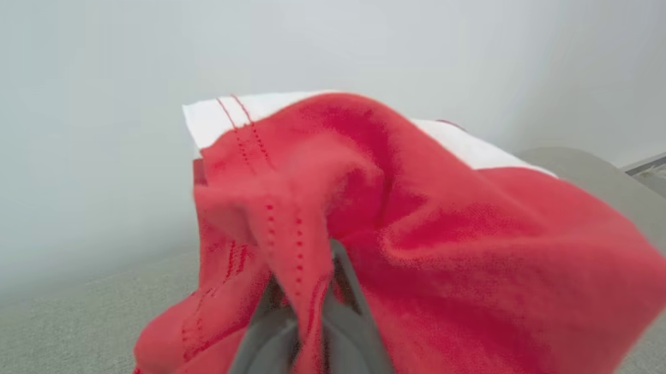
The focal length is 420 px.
What's the depth of the spot at [31, 76] in this frame (mm)? A rough figure will do.
Answer: 363
quick q: the spot at [28, 226] farther from cam than the spot at [629, 47]?
Answer: no
Report the depth value at the spot at [154, 130]. [mm] A rough figure will do.
Answer: 449
At what distance from the camera does the spot at [243, 86] appear (mm)? A rough figure will do.
Answer: 475
From the camera, how far is the spot at [608, 32] (mm)? A rough figure will do.
Answer: 731
Find the depth of the spot at [160, 299]. [mm] A rough figure will do.
Answer: 334
